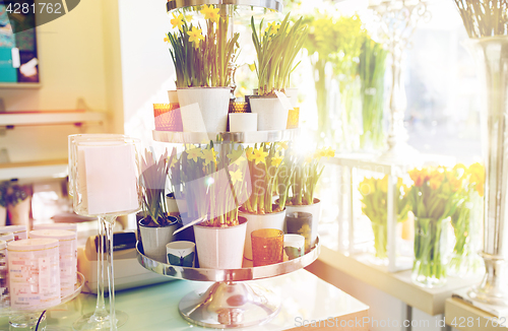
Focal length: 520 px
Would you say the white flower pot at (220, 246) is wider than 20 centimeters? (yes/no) No.
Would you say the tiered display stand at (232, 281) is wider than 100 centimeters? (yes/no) No.
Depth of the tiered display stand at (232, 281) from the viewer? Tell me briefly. 115.3 centimeters or so.
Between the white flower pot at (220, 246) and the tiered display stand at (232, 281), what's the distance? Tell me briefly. Looks like 8.5 centimeters.
